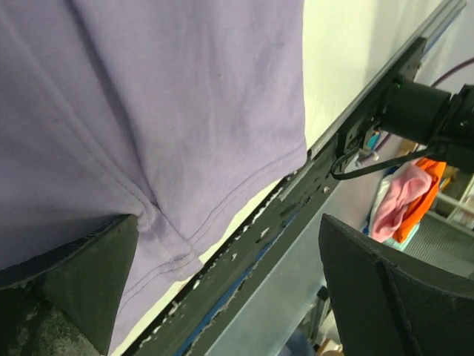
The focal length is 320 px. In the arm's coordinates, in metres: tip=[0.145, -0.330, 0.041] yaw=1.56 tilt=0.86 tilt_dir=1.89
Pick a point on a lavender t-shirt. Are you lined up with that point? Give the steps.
Lavender t-shirt: at (101, 109)
Where the gripper would land if lowered straight down: (181, 189)
Gap right in the image: about -0.033 m
Gap up in the image: about 0.055 m
Image right, in the arm's axes = (cos(yaw), sin(yaw)) = (cos(1.56), sin(1.56)) = (0.011, 1.000)
Image up, in the arm's axes = (-sin(yaw), cos(yaw)) = (-1.000, 0.011)
Move = gap right * image right + gap up * image up = -0.033 * (0.011, 1.000) + 0.055 * (-1.000, 0.011) = (-0.055, -0.032) m
New position = tip + move = (0.145, -0.330) + (-0.055, -0.032) = (0.090, -0.362) m
Length of the move = sqrt((-0.055)^2 + (-0.032)^2) = 0.064 m
Lined up (within 0.02 m)? 0.064 >= 0.02, so no
